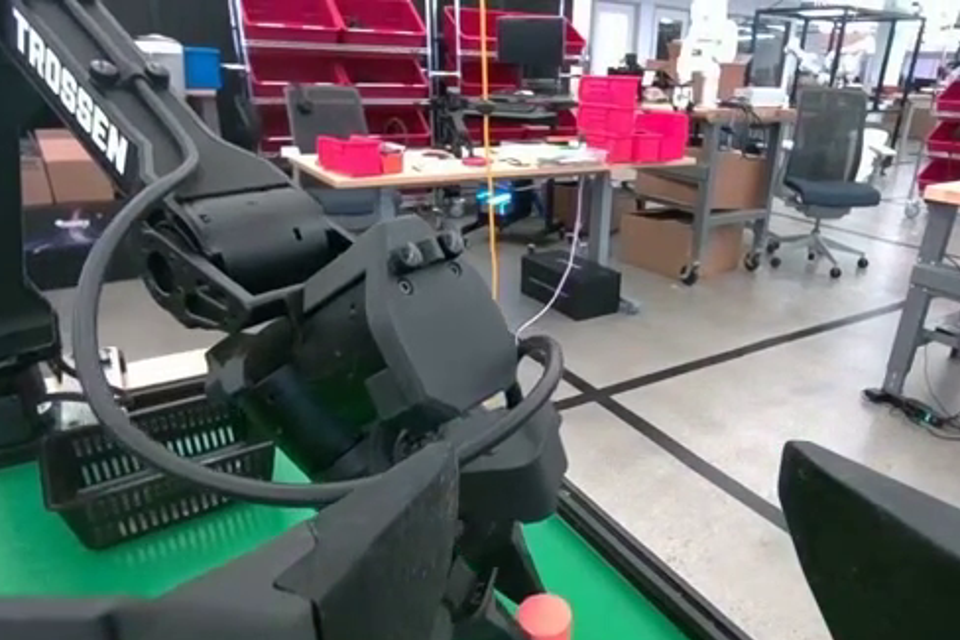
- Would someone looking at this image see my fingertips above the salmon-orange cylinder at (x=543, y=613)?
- Yes.
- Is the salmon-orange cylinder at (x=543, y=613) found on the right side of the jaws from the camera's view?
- No
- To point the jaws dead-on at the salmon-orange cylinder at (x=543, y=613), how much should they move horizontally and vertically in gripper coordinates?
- It's 0.8 inches to the left and 7.9 inches down.
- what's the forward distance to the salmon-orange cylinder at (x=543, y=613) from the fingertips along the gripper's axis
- 7.3 inches ahead.
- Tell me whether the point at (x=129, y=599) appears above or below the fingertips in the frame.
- In the frame, the point at (x=129, y=599) is below the fingertips.
